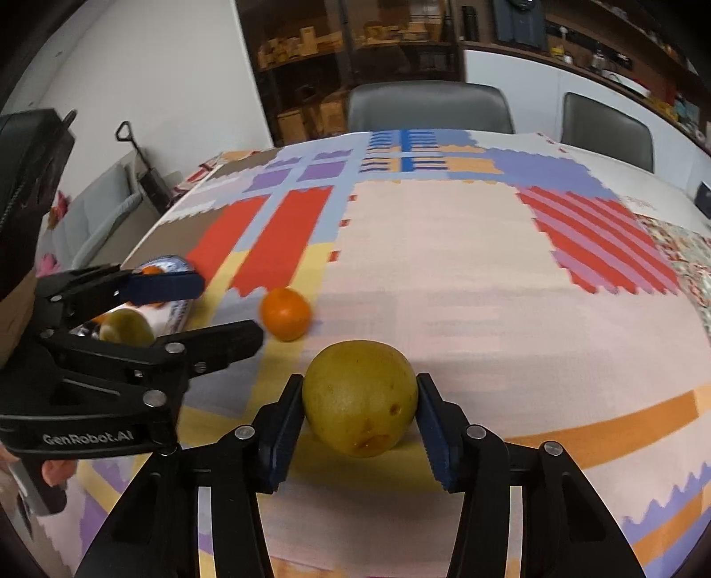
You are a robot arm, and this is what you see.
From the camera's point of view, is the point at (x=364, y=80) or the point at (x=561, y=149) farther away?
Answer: The point at (x=364, y=80)
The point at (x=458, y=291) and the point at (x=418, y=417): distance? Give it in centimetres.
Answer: 10 cm
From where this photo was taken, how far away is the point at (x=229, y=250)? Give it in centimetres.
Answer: 26 cm
